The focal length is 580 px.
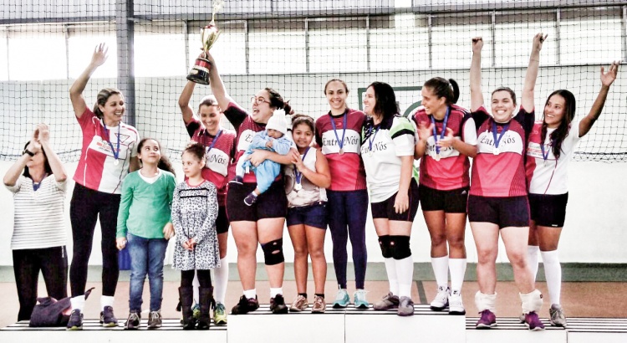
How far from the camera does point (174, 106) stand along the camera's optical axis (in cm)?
775

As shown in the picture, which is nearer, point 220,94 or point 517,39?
point 220,94

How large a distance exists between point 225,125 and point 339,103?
4.36 metres

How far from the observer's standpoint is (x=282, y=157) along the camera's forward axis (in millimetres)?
3432

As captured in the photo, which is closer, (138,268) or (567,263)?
(138,268)

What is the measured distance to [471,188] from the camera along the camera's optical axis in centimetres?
339

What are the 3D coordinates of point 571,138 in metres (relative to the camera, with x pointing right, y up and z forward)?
(1.53, 0.20, 3.46)

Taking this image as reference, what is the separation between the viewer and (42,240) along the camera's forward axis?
3.83 m

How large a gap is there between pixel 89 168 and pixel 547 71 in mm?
5767

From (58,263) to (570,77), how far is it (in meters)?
6.17

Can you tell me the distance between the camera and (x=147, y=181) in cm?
348

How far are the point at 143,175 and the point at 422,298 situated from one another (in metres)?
3.54

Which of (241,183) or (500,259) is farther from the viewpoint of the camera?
(500,259)

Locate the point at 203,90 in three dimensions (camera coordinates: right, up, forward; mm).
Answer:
(-1466, 1075, 7746)

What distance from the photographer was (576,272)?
24.3ft

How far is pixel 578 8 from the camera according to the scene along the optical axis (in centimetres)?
713

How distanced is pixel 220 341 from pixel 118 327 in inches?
25.7

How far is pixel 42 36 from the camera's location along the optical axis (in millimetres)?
7715

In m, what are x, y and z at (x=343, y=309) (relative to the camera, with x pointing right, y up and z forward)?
(0.18, -0.84, 3.56)

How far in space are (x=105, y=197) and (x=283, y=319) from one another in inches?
52.3

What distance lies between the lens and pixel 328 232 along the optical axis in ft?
25.6
